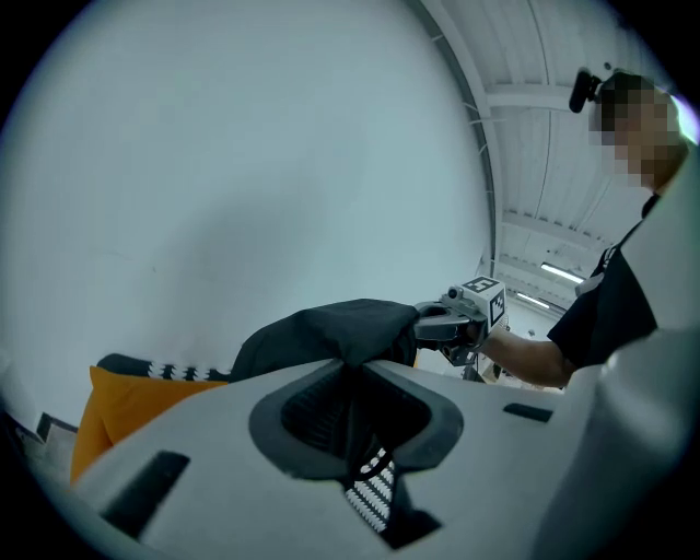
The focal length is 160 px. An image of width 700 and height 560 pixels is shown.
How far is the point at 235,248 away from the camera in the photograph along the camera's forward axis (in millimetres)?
388

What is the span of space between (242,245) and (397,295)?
855 mm

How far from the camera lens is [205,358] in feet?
1.28

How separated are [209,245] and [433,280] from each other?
1.38 m

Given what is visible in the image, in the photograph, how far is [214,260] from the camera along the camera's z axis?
0.36m

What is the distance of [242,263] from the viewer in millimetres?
410

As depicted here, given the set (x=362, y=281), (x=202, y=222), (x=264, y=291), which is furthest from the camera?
(x=362, y=281)

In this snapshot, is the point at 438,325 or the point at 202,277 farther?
the point at 202,277

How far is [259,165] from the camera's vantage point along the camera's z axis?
0.35 m

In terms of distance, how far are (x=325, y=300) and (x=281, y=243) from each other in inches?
11.09

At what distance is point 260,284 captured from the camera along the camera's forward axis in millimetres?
465

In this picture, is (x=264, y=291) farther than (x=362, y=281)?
No

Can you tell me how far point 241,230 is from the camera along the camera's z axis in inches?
15.03

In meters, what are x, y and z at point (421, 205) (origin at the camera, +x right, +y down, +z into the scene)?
(0.407, -0.428, 0.869)

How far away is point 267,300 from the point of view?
493 mm

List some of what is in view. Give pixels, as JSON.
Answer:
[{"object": "backpack", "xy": [328, 328]}]

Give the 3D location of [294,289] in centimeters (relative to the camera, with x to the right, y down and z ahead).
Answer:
(-19.3, 3.6, 54.7)

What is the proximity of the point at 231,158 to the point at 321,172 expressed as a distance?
0.858ft
